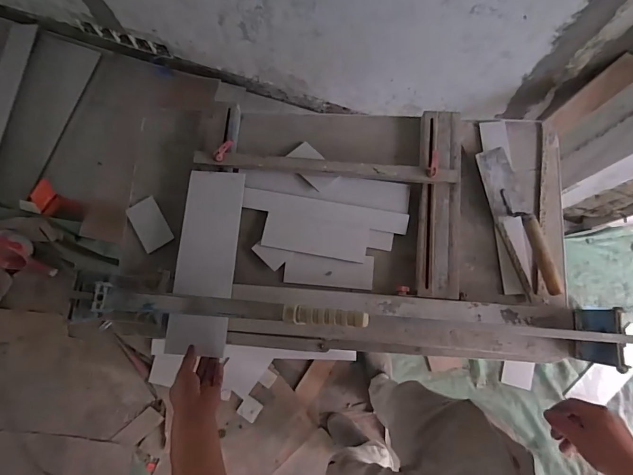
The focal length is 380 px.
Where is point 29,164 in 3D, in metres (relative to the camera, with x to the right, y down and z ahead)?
(-1.260, -0.321, 1.670)

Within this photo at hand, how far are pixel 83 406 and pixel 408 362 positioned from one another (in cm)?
129.4

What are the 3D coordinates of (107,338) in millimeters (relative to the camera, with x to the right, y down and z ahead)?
(-851, 412, 1545)

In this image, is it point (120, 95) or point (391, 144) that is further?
point (120, 95)

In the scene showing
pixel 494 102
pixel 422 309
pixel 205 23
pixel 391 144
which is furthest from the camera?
pixel 205 23

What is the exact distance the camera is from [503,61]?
1045 mm

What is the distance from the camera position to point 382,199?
33.69 inches

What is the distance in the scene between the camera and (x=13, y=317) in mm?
1566

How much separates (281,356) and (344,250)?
811 mm

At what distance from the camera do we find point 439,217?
0.825 meters

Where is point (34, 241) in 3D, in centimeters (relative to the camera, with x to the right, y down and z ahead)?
(-115.9, 1.8, 156.5)

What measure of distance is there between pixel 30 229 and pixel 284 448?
4.384ft

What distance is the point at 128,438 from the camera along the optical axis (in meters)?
1.484

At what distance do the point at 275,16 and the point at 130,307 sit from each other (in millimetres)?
1016

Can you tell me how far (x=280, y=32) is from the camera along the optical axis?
1.252 meters

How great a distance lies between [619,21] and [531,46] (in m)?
0.183

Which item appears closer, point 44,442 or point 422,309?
point 422,309

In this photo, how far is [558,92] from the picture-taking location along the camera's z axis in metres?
1.072

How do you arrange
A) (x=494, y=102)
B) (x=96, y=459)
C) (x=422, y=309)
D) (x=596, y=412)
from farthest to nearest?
(x=96, y=459) → (x=494, y=102) → (x=422, y=309) → (x=596, y=412)

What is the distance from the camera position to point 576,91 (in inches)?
40.58

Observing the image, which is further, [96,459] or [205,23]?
[96,459]

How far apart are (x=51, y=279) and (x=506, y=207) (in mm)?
1729

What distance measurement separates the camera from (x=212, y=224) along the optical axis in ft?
2.754
